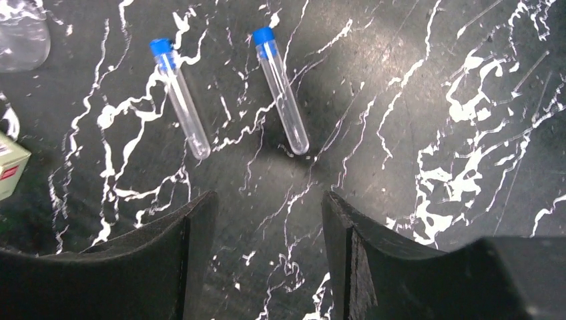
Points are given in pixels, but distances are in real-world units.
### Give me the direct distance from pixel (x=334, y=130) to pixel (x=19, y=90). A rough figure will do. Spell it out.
two hundred forty-seven millimetres

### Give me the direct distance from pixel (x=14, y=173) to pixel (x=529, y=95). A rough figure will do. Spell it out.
three hundred eighty-eight millimetres

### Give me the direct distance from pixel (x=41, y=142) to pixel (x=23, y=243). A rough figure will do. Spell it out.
one hundred nineteen millimetres

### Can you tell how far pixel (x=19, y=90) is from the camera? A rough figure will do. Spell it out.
two hundred twenty-six millimetres

